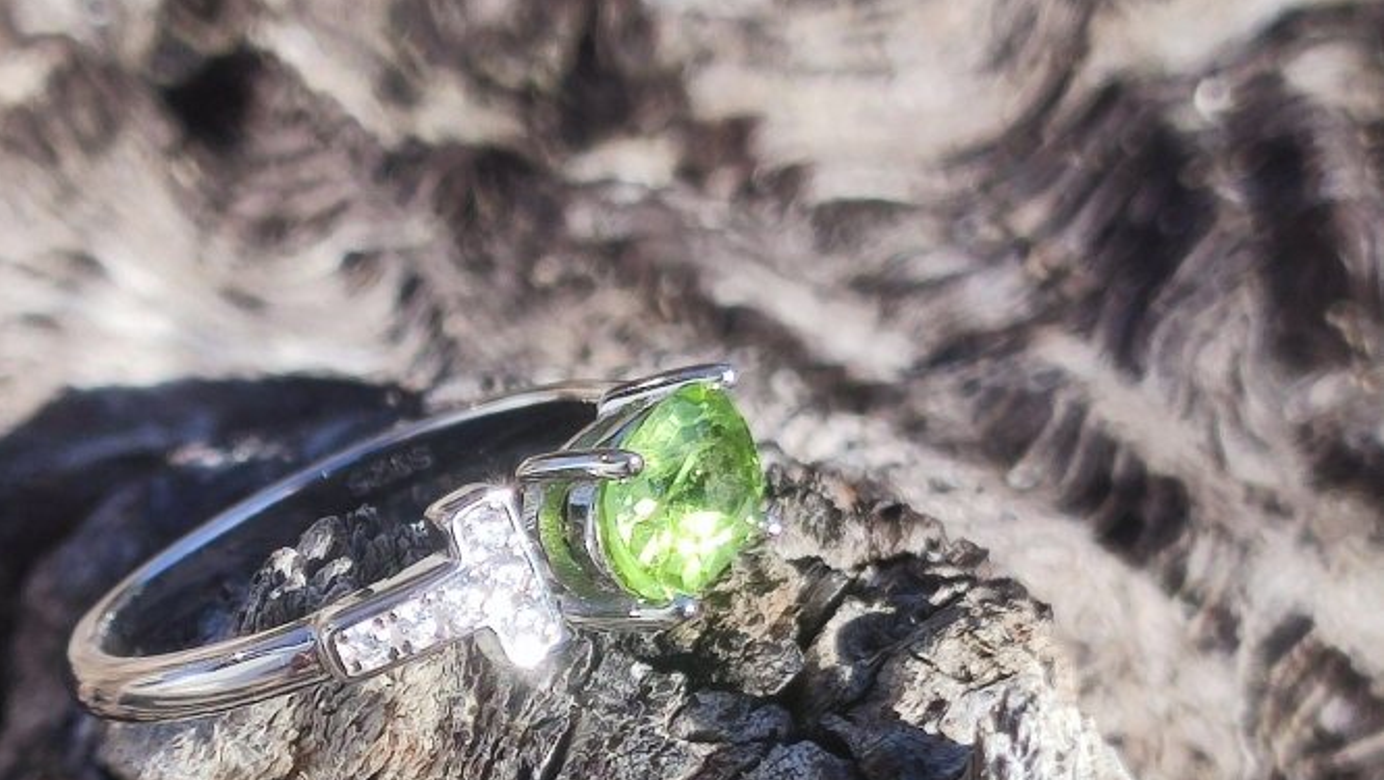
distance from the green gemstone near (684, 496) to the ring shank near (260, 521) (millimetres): 17
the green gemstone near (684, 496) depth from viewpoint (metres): 0.08
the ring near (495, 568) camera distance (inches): 3
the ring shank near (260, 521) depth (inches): 3
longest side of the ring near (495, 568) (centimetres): 2
